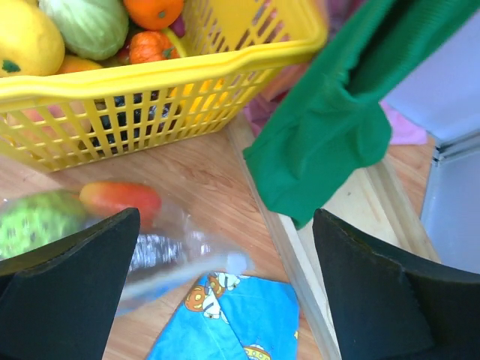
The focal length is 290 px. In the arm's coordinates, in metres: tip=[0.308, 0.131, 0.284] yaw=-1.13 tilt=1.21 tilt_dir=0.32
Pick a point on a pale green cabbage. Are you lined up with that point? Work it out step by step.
Pale green cabbage: pixel (92, 26)
Where the gripper would land, going straight down: (170, 252)
Gap right in the image: about -0.119 m
Gap up in the image: about 0.244 m
Image right, in the arm's axes = (cos(yaw), sin(yaw)) = (cos(-1.13), sin(-1.13)) = (0.427, -0.904)
Image up, in the arm's axes = (-sin(yaw), cos(yaw)) = (0.904, 0.427)
Move = gap right * image right + gap up * image up = -0.119 * (0.427, -0.904) + 0.244 * (0.904, 0.427) = (0.170, 0.212) m
New position = tip + move = (0.308, 0.131) + (0.170, 0.212) = (0.478, 0.343) m
Distance to move = sqrt(0.170^2 + 0.212^2) = 0.272 m
Lined up (within 0.02 m)? 0.272 >= 0.02, so no
